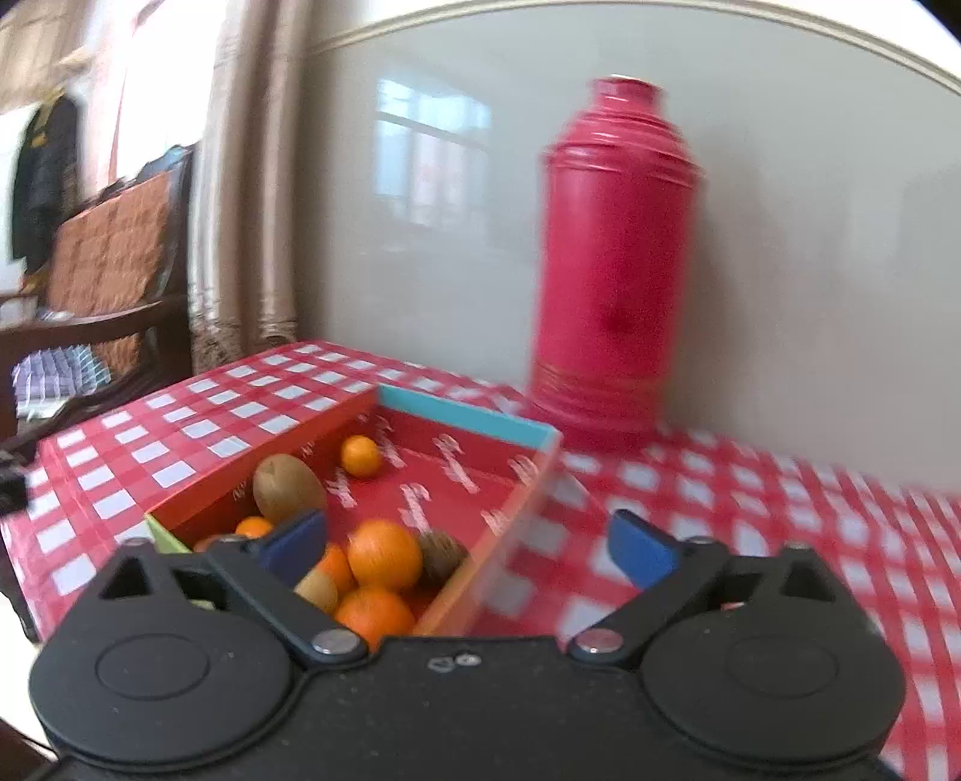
**If you cropped rows off the bottom of the photo one at a time, which of the small mandarin at column 361, row 457 or the tall red thermos would disappear first? Answer in JSON.**
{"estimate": "the small mandarin"}

**If the arm picks up the small mandarin at column 361, row 457 and sets it down on the tall red thermos, is its sideways motion in the image leftward? Answer in JSON.**
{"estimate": "no"}

**Someone told to hand over the right one of the tall red thermos and the brown kiwi, as seen in this photo, gives the tall red thermos. Was that wrong? Answer in JSON.**
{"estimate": "no"}

**Scanning the photo from top to bottom, do you reach the tall red thermos after the larger mandarin at column 385, row 553? Answer in JSON.**
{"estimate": "no"}

**Would you advise leaving a bigger empty area for the small mandarin at column 361, row 457 than for the tall red thermos on a desk? Answer in JSON.**
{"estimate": "no"}

**Is this statement false or true: the small mandarin at column 361, row 457 is larger than the tall red thermos in real life? Answer in JSON.**
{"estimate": "false"}

